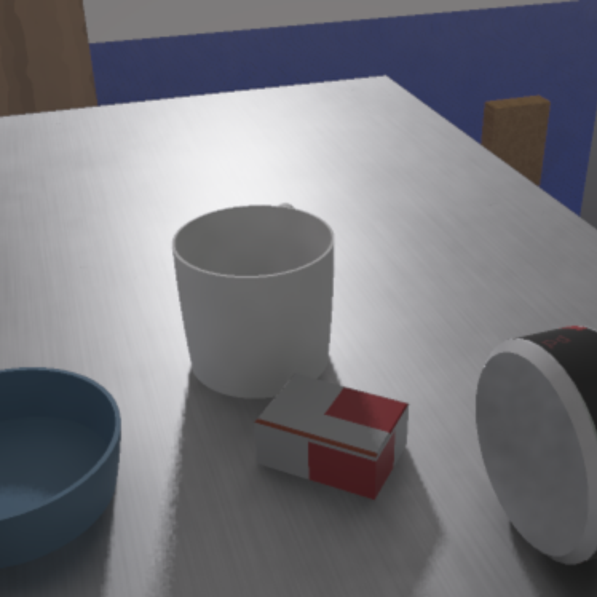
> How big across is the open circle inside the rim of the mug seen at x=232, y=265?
3.0 inches.
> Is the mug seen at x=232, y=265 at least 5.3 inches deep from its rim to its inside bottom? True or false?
False.
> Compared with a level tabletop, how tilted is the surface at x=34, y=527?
81°.
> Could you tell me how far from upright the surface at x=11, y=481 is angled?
90°.
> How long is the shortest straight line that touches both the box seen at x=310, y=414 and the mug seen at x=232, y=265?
0.6 inches.
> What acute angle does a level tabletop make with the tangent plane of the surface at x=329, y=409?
0°.
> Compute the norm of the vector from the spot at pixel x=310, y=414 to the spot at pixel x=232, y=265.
4.8 inches.
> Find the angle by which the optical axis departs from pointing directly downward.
59°.
